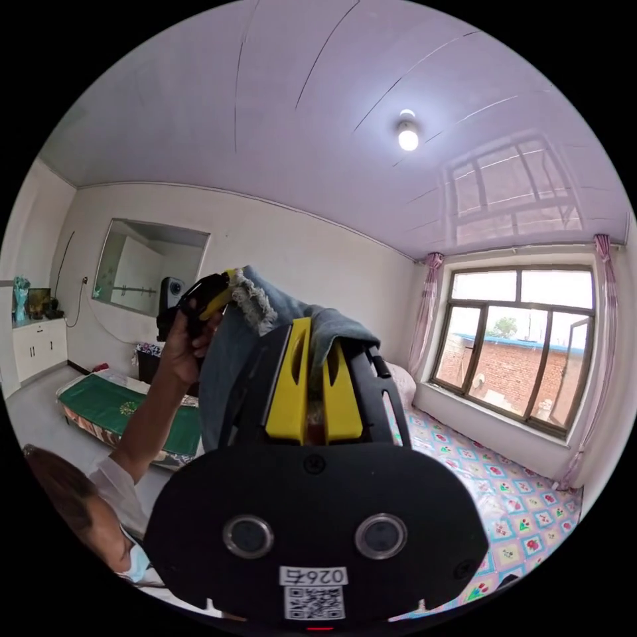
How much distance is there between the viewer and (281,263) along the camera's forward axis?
259.9cm

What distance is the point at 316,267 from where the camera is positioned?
9.083ft

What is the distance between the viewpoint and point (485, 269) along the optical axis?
2284mm

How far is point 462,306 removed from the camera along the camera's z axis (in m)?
2.669

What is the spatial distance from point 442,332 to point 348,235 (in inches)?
92.29

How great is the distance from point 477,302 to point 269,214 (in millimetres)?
3524

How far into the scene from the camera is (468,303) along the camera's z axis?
8.387 ft

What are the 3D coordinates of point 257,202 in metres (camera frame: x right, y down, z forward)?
(-0.933, -1.852, 2.387)

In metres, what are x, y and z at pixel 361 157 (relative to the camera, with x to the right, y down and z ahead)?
(0.403, -1.621, 1.365)

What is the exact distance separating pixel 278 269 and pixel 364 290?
143.7 cm

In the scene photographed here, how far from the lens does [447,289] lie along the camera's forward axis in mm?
2907

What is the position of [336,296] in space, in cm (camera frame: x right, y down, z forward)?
(25.7, -46.6, 291.0)

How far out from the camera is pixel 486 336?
2.173 metres

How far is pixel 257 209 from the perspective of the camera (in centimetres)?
240.2

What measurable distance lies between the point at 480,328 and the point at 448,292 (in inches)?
35.53

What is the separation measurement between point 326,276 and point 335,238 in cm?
65.1

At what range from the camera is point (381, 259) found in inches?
123.31
